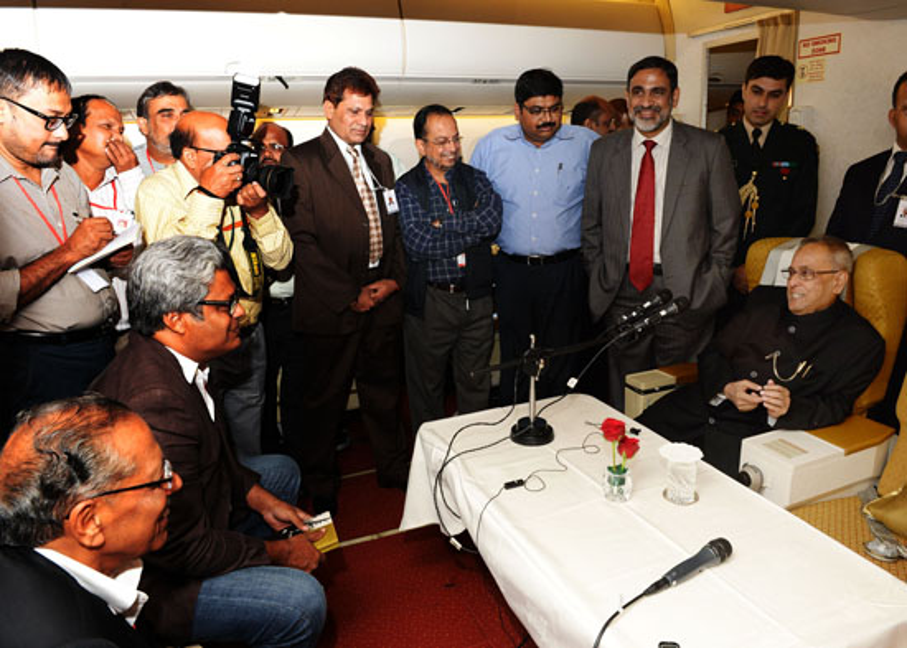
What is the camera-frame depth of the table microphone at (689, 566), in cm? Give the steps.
Edge pixels: (643, 591), (732, 547)
Actual span across the view: about 24.0 cm
Apparent span = sqrt((732 - 643)^2 + (591 - 547)^2) = 99 px
Focal length: about 640 px
Depth = focal length * actual span / apparent span = 640 * 24.0 / 99 = 155.2 cm
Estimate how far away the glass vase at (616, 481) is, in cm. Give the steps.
Edge pixels: (618, 465), (618, 502)
Actual span across the view: about 11.0 cm
Apparent span = 502 - 465 = 37 px
Depth = focal length * actual span / apparent span = 640 * 11.0 / 37 = 190.3 cm
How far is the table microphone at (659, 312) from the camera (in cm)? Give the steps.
Edge pixels: (631, 327), (687, 302)
Actual span across the view: about 20.7 cm
Apparent span = sqrt((687 - 631)^2 + (327 - 302)^2) = 61 px
Depth = focal length * actual span / apparent span = 640 * 20.7 / 61 = 217.2 cm
